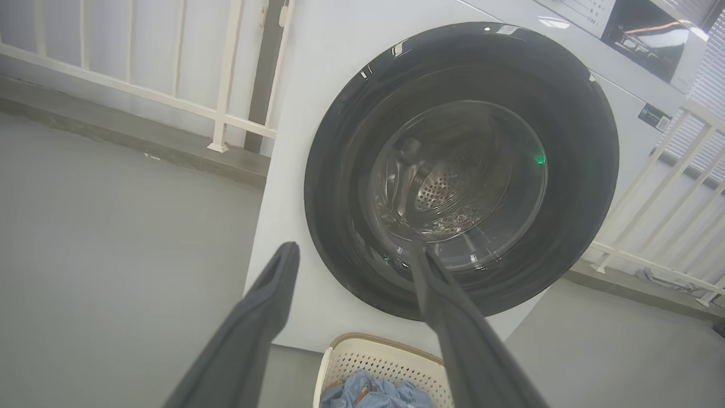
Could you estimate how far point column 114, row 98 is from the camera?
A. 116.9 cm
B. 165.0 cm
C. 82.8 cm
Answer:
A. 116.9 cm
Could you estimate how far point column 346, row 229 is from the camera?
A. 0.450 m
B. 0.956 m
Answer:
A. 0.450 m
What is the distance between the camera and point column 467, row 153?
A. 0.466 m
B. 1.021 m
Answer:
A. 0.466 m
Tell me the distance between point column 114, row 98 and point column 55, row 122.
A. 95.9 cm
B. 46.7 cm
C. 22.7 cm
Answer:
C. 22.7 cm
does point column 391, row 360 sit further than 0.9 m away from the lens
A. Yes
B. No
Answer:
B. No
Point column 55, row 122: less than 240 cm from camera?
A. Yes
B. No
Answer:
A. Yes
